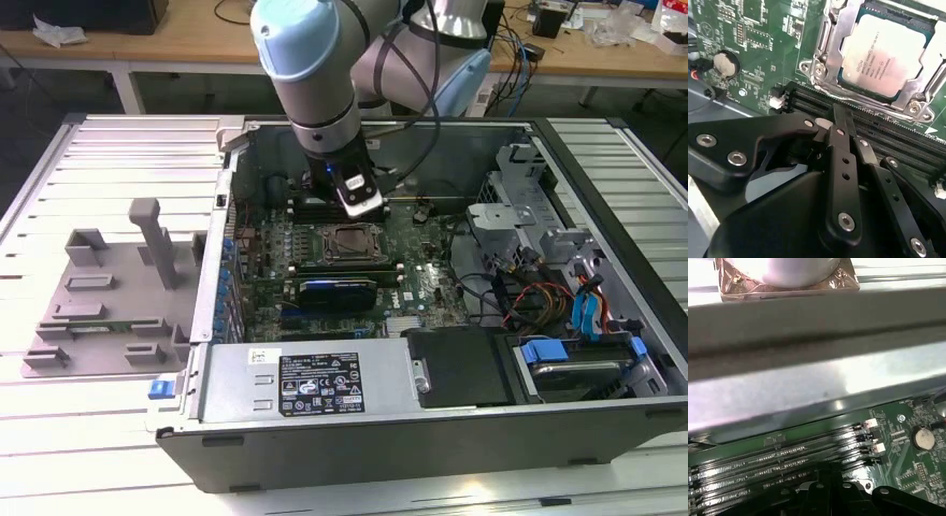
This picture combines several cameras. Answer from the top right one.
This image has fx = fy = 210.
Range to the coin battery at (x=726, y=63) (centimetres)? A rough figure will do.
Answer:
Approx. 17 centimetres.
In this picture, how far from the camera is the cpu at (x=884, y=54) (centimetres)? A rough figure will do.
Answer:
Approx. 13 centimetres.
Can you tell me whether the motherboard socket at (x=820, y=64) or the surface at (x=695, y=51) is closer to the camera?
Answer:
The motherboard socket at (x=820, y=64).
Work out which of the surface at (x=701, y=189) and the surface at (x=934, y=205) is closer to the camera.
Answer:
The surface at (x=701, y=189).
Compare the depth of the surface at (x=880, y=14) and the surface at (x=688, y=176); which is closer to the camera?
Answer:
The surface at (x=688, y=176).
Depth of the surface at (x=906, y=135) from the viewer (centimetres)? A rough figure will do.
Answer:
Approx. 16 centimetres.
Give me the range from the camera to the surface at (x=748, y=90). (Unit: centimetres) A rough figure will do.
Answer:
Approx. 19 centimetres.
